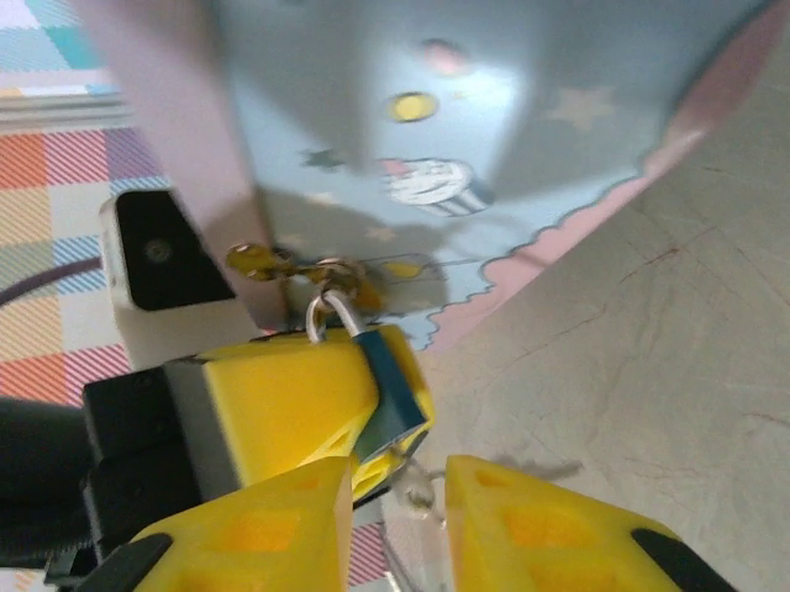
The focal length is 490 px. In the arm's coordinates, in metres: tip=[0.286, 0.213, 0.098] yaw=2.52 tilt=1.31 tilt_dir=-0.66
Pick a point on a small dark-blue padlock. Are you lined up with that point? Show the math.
Small dark-blue padlock: at (390, 389)
Going straight down, the gripper lands at: (760, 402)
Error right in the image: about -0.016 m
Error up in the image: about 0.009 m
Image right, in the arm's axes = (cos(yaw), sin(yaw)) = (cos(2.52), sin(2.52)) = (-0.813, 0.582)
Image up, in the arm's axes = (-sin(yaw), cos(yaw)) = (-0.582, -0.813)
Move = error right * image right + error up * image up = -0.016 * (-0.813, 0.582) + 0.009 * (-0.582, -0.813) = (0.008, -0.017) m
New position = tip + move = (0.286, 0.213) + (0.008, -0.017) = (0.294, 0.196) m
Distance to move = sqrt(0.008^2 + (-0.017)^2) = 0.019 m
Lined up (within 0.02 m)? 0.019 < 0.02, so yes
